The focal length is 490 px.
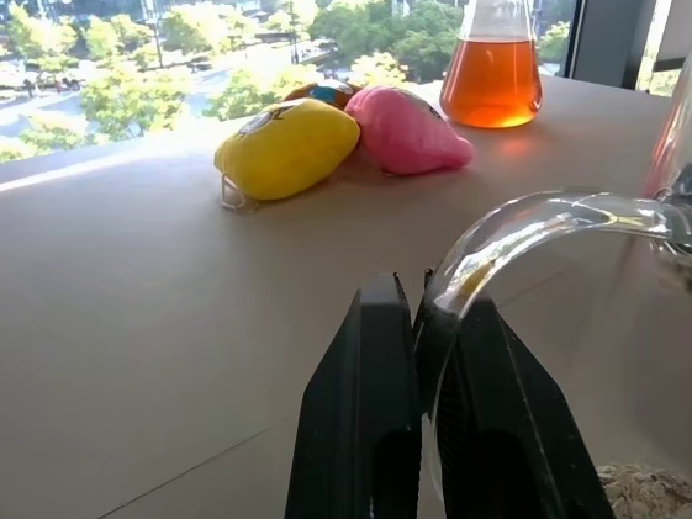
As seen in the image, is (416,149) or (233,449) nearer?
(233,449)

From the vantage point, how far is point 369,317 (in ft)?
0.248

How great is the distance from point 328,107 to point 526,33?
8.31 inches

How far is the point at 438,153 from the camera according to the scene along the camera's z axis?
0.349 meters

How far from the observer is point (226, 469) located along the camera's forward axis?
0.159m

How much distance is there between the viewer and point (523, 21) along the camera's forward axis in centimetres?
41.1

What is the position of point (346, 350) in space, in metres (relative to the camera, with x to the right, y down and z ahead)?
(0.000, 0.013, 0.073)

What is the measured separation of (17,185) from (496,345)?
16.36 inches

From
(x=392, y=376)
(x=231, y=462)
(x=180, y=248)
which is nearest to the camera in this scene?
(x=392, y=376)

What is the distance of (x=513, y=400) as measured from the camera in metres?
0.064

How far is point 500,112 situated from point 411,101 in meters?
0.140

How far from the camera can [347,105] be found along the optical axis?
0.367 metres

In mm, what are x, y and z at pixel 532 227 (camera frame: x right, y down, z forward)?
(31, -5, 80)

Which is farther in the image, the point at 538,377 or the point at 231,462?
the point at 231,462

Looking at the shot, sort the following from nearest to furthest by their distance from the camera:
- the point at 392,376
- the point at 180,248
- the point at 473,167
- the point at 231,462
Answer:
the point at 392,376 < the point at 231,462 < the point at 180,248 < the point at 473,167

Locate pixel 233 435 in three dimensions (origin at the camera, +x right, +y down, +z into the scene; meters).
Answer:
(-0.038, 0.060, 0.171)

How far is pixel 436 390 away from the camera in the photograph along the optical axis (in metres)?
0.076

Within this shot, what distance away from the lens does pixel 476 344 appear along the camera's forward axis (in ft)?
0.235

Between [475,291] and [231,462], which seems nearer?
[475,291]

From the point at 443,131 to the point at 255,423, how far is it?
0.826 ft

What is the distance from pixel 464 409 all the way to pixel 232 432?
12.6 centimetres

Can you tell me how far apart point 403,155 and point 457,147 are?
4.6 cm

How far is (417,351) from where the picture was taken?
0.079 m
